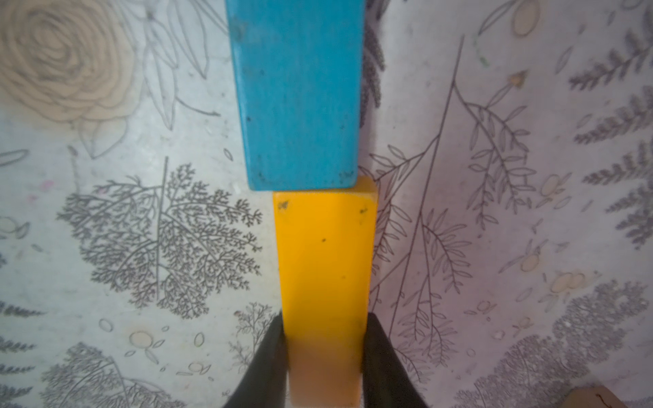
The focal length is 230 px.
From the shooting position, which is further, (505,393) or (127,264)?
(505,393)

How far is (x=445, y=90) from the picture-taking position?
0.233 ft

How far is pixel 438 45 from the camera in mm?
66

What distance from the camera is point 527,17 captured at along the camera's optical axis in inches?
2.60

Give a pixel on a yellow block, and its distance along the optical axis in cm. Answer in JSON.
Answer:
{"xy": [323, 254], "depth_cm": 7.0}

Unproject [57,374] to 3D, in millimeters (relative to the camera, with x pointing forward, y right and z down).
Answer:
(98, -113, 69)

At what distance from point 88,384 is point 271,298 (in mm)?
92

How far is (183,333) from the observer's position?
0.316 feet

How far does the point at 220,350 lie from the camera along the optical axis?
10.2cm

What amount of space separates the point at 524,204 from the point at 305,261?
88 mm

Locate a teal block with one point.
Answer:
(300,95)

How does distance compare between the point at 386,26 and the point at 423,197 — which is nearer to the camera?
the point at 386,26

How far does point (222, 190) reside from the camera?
0.248 ft

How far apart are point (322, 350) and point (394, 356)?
27 mm

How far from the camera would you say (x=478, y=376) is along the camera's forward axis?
12.8cm

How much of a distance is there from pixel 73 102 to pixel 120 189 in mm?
24

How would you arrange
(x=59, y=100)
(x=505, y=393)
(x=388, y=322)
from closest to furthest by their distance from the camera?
(x=59, y=100) → (x=388, y=322) → (x=505, y=393)

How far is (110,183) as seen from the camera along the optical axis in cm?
7.1

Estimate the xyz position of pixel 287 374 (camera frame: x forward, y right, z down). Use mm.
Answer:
(90, -14, 64)
